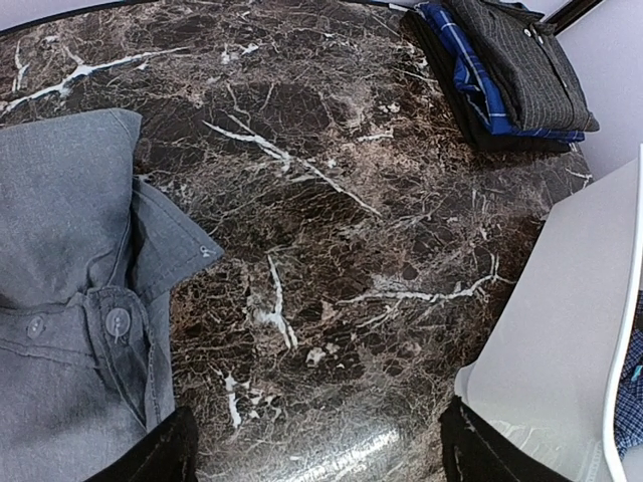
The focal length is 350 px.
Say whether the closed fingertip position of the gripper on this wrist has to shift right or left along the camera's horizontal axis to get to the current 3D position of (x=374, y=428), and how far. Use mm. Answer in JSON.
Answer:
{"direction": "right", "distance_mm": 48}

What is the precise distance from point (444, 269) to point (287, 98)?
215mm

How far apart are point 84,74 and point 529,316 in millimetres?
447

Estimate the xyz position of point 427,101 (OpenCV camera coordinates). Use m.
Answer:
(0.132, -0.161, 0.358)

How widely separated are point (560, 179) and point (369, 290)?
1.306 ft

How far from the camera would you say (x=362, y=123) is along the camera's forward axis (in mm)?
316

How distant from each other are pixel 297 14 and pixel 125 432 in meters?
0.402

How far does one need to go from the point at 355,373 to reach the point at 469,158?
268 mm

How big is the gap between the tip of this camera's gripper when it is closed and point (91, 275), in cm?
10.6

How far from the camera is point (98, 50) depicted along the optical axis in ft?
0.795

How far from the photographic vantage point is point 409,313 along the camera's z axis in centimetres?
28.5

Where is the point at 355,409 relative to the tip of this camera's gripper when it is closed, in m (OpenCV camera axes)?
(0.031, 0.078, 0.157)

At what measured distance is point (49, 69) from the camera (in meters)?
0.222

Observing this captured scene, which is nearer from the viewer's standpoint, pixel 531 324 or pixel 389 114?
pixel 531 324

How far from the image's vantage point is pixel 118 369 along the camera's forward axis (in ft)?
0.383

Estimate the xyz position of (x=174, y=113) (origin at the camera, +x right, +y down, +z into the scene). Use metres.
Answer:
(-0.114, -0.106, 0.255)

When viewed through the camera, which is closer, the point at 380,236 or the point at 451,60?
the point at 380,236

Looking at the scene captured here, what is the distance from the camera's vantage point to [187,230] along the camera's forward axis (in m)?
0.155

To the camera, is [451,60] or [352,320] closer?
[352,320]

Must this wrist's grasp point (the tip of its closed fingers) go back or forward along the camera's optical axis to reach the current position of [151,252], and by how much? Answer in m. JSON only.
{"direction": "forward", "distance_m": 0.054}

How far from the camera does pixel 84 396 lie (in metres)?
0.107

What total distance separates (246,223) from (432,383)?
0.211 meters

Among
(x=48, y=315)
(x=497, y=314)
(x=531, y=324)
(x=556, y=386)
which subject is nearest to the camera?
(x=48, y=315)

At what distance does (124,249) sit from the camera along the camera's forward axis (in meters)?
0.141

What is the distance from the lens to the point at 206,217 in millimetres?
246

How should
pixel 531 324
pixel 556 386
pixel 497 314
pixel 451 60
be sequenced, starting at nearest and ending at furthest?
pixel 556 386
pixel 531 324
pixel 497 314
pixel 451 60

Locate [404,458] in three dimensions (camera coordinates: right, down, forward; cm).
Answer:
(8.0, 18.8, 25.2)
